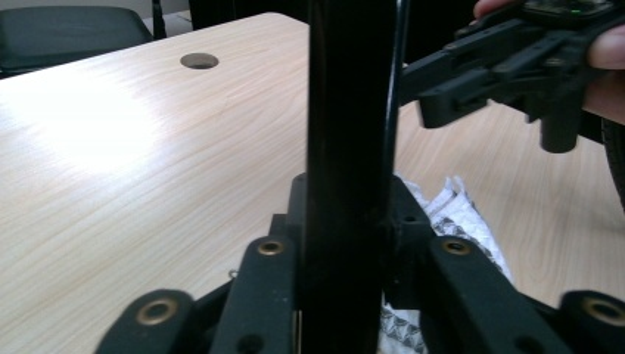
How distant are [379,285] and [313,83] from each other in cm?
4.6

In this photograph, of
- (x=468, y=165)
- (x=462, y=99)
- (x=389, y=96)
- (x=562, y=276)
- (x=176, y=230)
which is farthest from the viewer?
(x=468, y=165)

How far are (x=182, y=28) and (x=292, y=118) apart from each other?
1482mm

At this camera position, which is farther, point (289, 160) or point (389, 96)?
point (289, 160)

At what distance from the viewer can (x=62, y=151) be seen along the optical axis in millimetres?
279

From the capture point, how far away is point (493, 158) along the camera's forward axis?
0.366 metres

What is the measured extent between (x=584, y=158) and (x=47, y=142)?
58.6 centimetres

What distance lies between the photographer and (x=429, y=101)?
188 millimetres

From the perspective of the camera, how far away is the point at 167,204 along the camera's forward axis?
0.254 m

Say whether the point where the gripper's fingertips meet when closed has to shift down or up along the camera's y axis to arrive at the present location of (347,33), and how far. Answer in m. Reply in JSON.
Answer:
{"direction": "up", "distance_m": 0.029}

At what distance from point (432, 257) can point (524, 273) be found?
24.3 cm

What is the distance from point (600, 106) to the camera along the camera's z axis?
0.217 metres

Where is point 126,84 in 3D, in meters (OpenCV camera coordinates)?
(-0.216, -0.107, 0.367)

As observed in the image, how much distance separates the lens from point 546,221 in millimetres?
303

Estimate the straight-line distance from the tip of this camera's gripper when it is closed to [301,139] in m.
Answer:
0.233

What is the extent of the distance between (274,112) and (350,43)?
12.46 inches

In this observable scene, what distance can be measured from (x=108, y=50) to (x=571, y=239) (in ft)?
3.565

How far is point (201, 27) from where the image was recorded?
138.4 cm

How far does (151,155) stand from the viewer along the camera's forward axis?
0.291m

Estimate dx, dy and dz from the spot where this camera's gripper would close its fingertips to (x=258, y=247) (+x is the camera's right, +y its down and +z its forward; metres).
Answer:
(-0.022, 0.014, -0.037)

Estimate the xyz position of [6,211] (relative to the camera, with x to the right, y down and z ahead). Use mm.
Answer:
(-221, 25, 229)

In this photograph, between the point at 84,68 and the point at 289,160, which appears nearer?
the point at 289,160

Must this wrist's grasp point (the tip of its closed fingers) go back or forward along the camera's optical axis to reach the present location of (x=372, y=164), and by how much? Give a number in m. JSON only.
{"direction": "back", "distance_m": 0.044}

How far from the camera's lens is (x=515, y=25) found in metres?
0.199

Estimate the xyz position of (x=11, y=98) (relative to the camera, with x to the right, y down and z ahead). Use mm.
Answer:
(-304, -80, 320)

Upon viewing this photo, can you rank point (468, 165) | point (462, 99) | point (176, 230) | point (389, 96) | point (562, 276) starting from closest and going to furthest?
point (389, 96) → point (462, 99) → point (176, 230) → point (562, 276) → point (468, 165)

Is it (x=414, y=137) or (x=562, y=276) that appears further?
(x=414, y=137)
